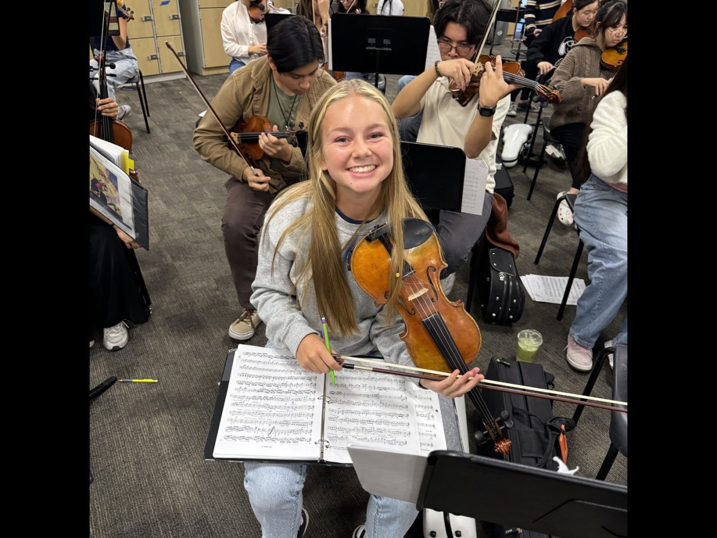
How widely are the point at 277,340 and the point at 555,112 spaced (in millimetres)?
2458

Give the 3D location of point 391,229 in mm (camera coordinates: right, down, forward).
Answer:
(88, -108, 1354)

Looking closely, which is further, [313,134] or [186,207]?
[186,207]

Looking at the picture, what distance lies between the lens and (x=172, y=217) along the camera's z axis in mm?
3186

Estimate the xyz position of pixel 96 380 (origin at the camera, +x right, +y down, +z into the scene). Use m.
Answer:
(-1.08, 0.46, 2.06)

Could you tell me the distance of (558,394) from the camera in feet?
3.67

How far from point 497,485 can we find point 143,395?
1.65 m

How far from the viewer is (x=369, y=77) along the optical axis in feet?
14.0

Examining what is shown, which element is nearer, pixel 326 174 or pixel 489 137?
pixel 326 174

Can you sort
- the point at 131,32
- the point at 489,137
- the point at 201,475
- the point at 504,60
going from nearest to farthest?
1. the point at 201,475
2. the point at 489,137
3. the point at 504,60
4. the point at 131,32

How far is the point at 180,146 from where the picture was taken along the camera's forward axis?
413 centimetres

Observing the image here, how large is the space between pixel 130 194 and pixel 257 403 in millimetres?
1025

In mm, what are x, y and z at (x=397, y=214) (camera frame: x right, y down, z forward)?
(109, -150, 1383)

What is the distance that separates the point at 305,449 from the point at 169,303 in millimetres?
1563

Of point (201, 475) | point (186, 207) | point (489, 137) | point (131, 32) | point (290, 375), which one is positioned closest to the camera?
point (290, 375)

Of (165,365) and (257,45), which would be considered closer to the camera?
(165,365)

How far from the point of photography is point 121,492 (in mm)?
1653

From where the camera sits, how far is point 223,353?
2232mm

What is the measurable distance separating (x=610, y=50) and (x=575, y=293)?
1482 millimetres

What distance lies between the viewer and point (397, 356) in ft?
4.70

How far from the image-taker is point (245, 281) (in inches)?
89.0

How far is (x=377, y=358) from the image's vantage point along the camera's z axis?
1.51 meters

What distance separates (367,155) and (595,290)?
53.7 inches
